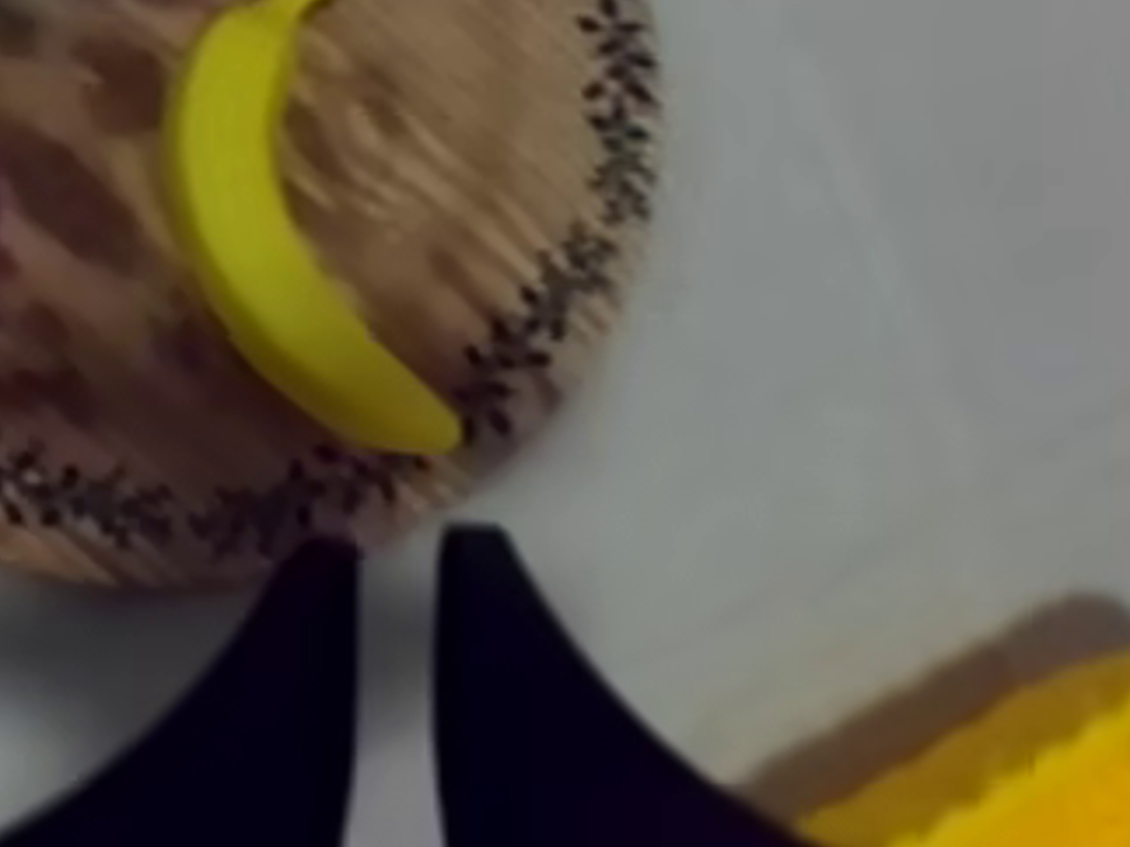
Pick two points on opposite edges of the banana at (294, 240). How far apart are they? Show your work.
Real size: about 12.4 cm
Edges: (233, 9), (347, 439)
Apparent size = sqrt((347 - 233)^2 + (439 - 9)^2) = 445 px
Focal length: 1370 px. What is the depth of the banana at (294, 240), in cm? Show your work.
Distance = focal length * real size / apparent size = 1370 * 12.4 / 445 = 38.2 cm
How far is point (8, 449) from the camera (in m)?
0.35
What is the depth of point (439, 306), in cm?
39.2
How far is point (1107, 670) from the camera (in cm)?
35.1
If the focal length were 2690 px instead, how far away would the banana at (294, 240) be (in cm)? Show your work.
Distance = focal length * real size / apparent size = 2690 * 12.4 / 445 = 75.0 cm
